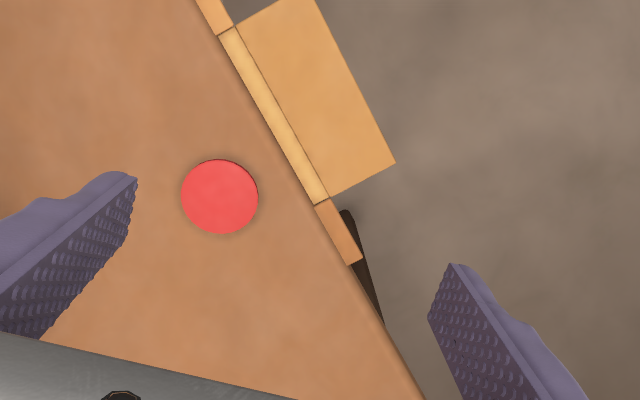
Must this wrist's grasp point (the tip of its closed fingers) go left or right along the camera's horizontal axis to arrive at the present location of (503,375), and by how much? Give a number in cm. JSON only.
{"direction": "right", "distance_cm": 5.7}

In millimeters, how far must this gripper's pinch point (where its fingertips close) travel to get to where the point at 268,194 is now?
234

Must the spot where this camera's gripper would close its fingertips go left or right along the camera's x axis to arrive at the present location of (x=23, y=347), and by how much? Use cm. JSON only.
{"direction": "left", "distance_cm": 2.7}

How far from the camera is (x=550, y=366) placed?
5.14 inches

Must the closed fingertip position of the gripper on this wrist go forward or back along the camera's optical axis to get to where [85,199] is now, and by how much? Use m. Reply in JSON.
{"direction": "back", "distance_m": 0.042}

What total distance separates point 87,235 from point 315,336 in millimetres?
341

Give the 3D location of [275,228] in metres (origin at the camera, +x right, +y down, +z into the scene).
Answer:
(-0.036, 0.023, 0.424)

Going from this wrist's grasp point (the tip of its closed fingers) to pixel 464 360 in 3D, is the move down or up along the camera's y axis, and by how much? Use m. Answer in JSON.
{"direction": "down", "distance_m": 0.030}

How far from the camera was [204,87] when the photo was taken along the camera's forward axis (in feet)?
1.277

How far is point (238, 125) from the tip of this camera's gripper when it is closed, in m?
0.232

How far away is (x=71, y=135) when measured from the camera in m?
0.396

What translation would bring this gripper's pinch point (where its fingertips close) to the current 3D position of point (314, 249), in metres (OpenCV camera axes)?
(0.006, 0.023, 0.246)

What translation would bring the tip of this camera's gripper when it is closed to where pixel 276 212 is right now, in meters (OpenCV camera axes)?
(-0.024, -0.008, 0.235)

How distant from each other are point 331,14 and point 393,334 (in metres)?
0.803

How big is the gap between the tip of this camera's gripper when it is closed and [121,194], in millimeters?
59

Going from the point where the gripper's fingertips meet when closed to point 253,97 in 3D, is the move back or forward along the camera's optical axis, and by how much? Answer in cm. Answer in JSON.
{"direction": "forward", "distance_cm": 21.6}

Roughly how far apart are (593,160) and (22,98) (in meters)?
1.221

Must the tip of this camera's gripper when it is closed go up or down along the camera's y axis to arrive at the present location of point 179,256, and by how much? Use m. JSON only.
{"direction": "down", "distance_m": 0.028}

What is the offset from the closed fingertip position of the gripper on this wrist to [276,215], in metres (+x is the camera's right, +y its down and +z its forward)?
(-0.024, -0.006, 0.236)

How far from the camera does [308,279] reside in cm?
43.8
